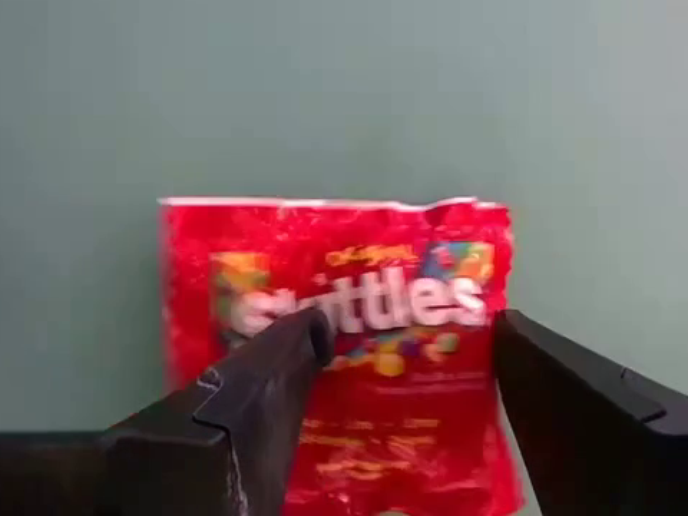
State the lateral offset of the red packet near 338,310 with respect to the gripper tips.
left: 16 mm

